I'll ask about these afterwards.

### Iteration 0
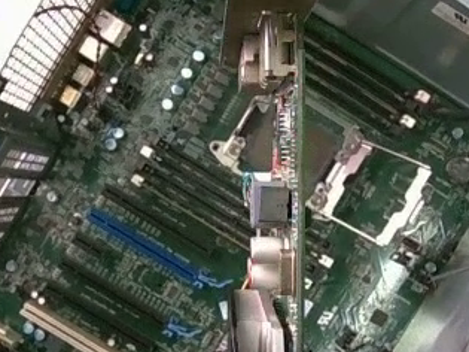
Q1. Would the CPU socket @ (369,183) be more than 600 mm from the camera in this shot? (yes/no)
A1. no


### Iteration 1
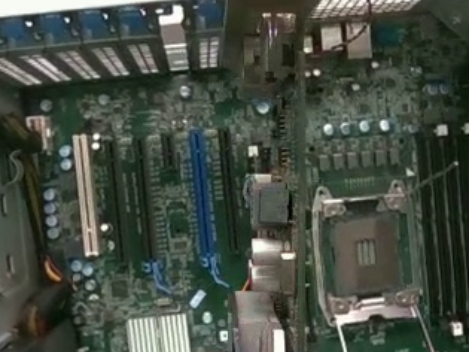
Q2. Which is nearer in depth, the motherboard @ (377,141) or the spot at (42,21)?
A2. the spot at (42,21)

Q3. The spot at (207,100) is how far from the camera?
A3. about 429 mm

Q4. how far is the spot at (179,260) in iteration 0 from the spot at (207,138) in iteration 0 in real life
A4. about 91 mm

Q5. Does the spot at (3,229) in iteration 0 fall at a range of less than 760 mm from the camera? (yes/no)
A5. yes


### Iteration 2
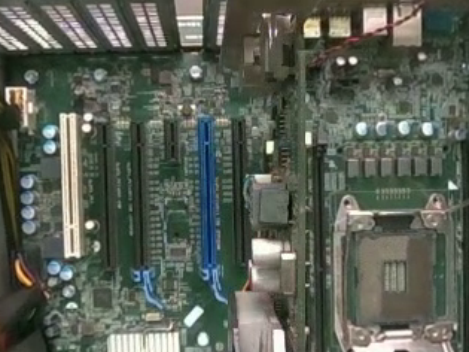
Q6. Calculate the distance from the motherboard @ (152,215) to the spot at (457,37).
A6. about 220 mm

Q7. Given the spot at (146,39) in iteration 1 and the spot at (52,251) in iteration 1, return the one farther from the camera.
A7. the spot at (52,251) in iteration 1

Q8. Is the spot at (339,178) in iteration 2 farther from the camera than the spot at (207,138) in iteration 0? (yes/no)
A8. no

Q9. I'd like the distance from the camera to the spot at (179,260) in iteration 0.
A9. about 421 mm

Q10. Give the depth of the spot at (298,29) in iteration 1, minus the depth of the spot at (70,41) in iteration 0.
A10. -244 mm

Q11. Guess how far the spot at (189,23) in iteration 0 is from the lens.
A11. about 430 mm

